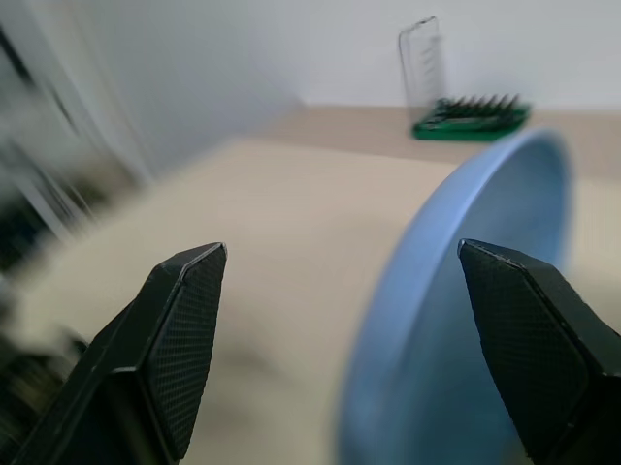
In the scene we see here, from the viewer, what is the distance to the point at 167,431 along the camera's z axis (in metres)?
0.063

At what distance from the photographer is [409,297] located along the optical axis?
9.4 centimetres

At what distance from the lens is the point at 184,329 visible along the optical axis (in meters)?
0.071

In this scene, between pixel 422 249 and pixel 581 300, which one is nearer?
pixel 581 300

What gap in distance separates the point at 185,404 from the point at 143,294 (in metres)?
0.022

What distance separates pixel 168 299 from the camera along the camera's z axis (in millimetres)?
67

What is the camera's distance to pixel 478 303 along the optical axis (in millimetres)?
90

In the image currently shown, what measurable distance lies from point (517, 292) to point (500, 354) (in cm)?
1.6

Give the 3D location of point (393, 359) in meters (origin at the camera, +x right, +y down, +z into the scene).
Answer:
(0.021, 0.030, 0.091)

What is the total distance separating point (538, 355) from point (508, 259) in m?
0.020

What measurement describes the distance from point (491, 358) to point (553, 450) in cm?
2.2

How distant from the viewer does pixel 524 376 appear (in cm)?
7.2

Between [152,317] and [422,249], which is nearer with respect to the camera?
[152,317]

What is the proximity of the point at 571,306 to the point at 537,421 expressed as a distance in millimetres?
22

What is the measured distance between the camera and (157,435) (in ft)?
0.200

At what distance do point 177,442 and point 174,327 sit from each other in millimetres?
20

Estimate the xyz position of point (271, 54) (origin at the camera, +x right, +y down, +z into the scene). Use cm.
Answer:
(-7.6, -38.7, 82.5)

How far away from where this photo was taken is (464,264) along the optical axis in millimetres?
98

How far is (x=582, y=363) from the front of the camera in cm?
5.8

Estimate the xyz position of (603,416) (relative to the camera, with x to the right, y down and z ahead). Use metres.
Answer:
(0.045, 0.028, 0.057)
